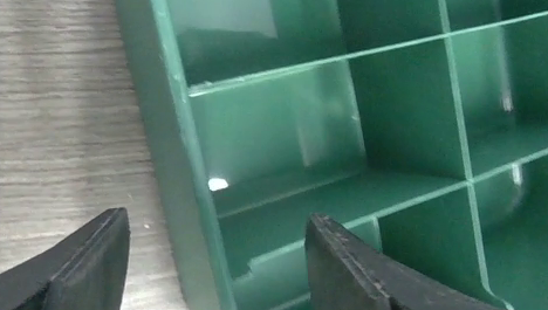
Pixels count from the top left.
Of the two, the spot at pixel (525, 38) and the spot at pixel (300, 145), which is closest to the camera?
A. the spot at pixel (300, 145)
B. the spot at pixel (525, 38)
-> A.
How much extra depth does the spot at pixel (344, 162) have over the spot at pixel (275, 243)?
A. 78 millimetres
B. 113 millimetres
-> A.
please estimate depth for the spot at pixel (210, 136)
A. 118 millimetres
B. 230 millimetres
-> B.
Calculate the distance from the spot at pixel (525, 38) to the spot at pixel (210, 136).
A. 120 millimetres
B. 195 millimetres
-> B.
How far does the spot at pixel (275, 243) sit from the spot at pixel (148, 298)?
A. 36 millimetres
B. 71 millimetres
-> B.
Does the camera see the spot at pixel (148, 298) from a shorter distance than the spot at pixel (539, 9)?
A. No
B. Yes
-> B.
